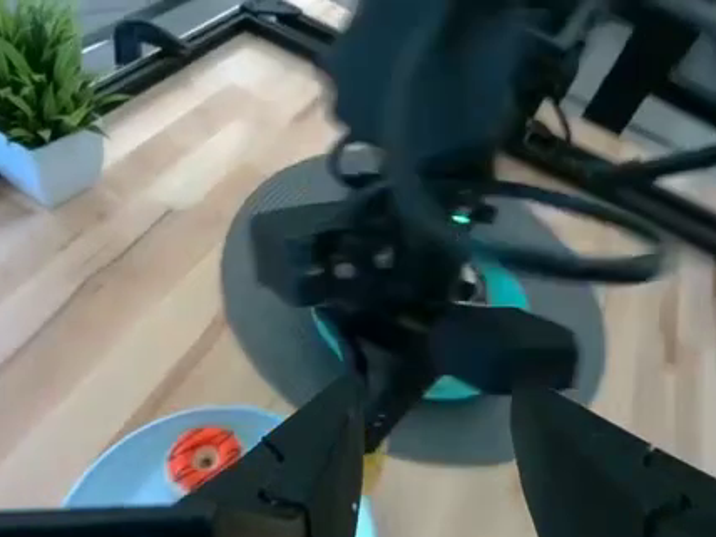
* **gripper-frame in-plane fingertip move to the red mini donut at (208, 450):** Left: 13.2 cm / down: 15.0 cm.
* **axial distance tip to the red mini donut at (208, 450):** 19.7 cm.
